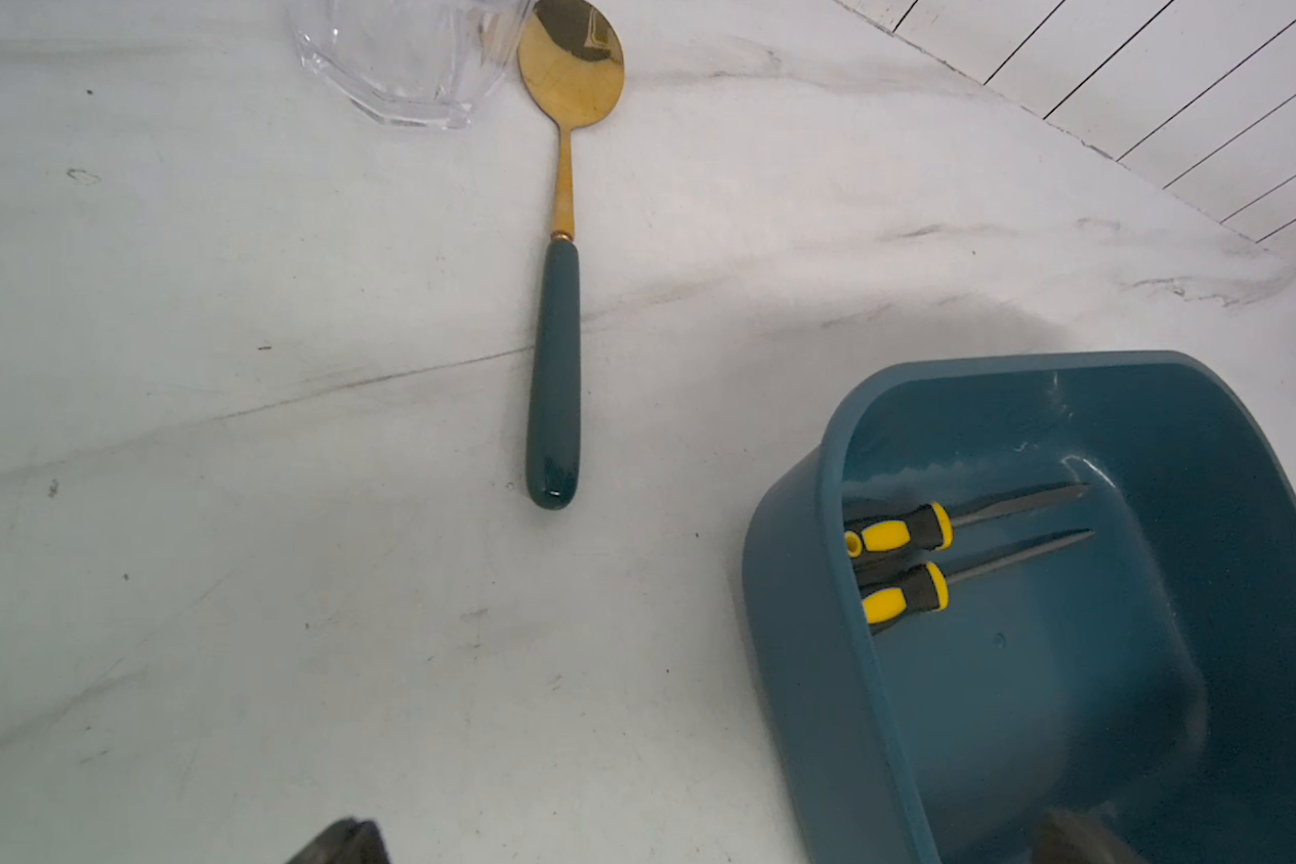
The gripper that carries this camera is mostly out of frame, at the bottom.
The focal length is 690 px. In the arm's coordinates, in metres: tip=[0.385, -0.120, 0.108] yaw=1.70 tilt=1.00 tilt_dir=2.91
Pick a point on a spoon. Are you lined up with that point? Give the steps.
Spoon: pixel (570, 50)
Spot straight below the gripper: (506, 822)
Error right in the image: about -0.009 m, ignoring height (the point only appears right of the landing spot because of the viewpoint)
Error up in the image: about 0.229 m
Image right, in the arm's axes = (cos(yaw), sin(yaw)) = (cos(1.70), sin(1.70)) = (-0.129, 0.992)
Image up, in the arm's axes = (-sin(yaw), cos(yaw)) = (-0.992, -0.129)
Move = error right * image right + error up * image up = -0.009 * (-0.129, 0.992) + 0.229 * (-0.992, -0.129) = (-0.226, -0.038) m
Target = tip + move = (0.385, -0.120) + (-0.226, -0.038) = (0.159, -0.158) m
Length of the move = sqrt((-0.226)^2 + (-0.038)^2) = 0.229 m
Lined up (within 0.02 m)? 0.229 >= 0.02, so no
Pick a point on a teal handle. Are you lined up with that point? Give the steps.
Teal handle: pixel (556, 350)
Spot straight below the gripper: (506, 822)
Error right in the image: about -0.001 m
Error up in the image: about 0.120 m
Image right, in the arm's axes = (cos(yaw), sin(yaw)) = (cos(1.70), sin(1.70)) = (-0.129, 0.992)
Image up, in the arm's axes = (-sin(yaw), cos(yaw)) = (-0.992, -0.129)
Move = error right * image right + error up * image up = -0.001 * (-0.129, 0.992) + 0.120 * (-0.992, -0.129) = (-0.119, -0.016) m
Target = tip + move = (0.385, -0.120) + (-0.119, -0.016) = (0.266, -0.136) m
Length of the move = sqrt((-0.119)^2 + (-0.016)^2) = 0.120 m
Lined up (within 0.02 m)? 0.120 >= 0.02, so no
